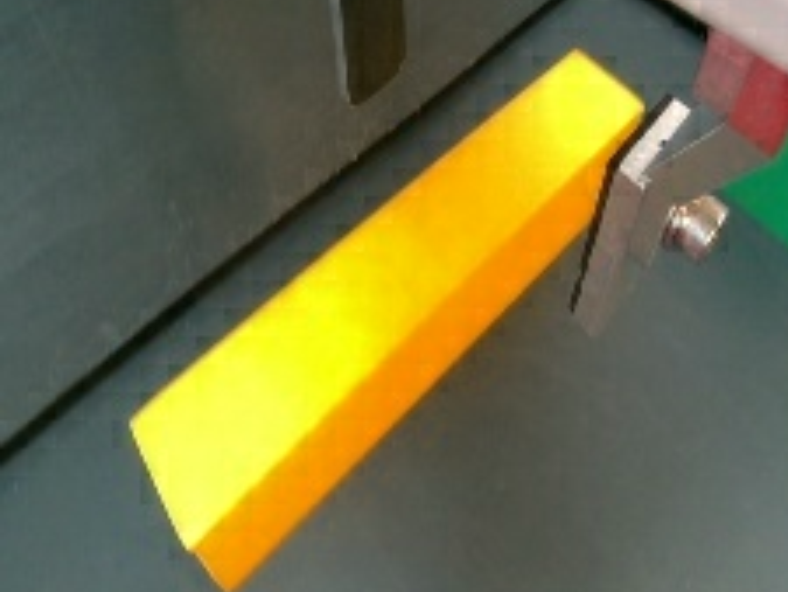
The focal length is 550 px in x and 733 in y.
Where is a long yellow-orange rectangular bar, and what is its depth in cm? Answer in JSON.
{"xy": [250, 436], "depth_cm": 15.5}
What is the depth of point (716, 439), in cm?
19.3
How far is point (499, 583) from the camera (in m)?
0.172
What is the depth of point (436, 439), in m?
0.193
